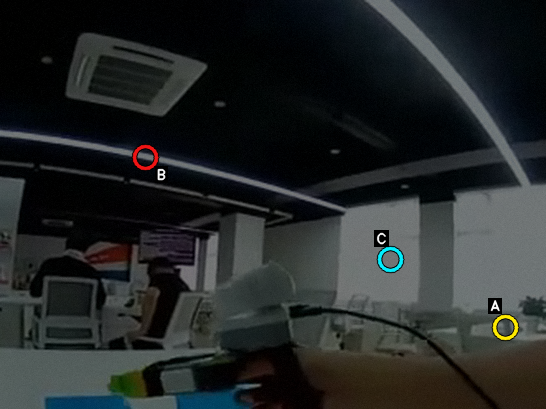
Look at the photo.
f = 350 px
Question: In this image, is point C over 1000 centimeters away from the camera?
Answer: No

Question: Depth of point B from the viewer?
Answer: Around 401 centimeters

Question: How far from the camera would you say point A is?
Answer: Around 160 centimeters

